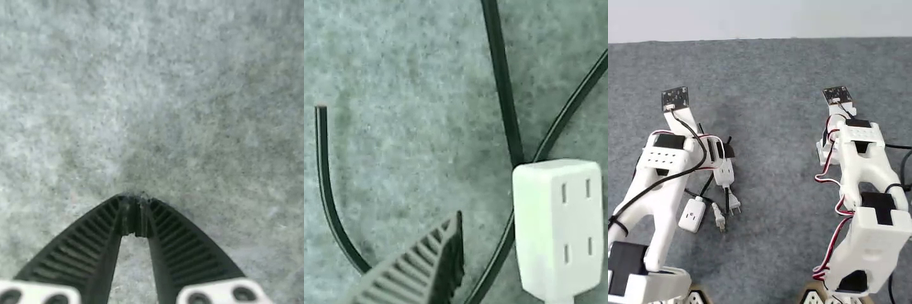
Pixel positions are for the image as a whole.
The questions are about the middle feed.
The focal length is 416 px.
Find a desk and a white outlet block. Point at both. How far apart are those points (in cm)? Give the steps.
Desk: at (316, 13), depth ~ 14.2 cm
White outlet block: at (556, 207), depth ~ 12.8 cm
Difference across the image ~ 10.2 cm
Depth difference = 14.2 - 12.8 = 1.4 cm
Distance = sqrt(difference across the image**2 + depth difference**2) = sqrt(10.2**2 + 1.4**2) = 10.3 cm
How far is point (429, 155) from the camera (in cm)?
15.1
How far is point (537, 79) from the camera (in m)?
0.152
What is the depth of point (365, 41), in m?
0.145
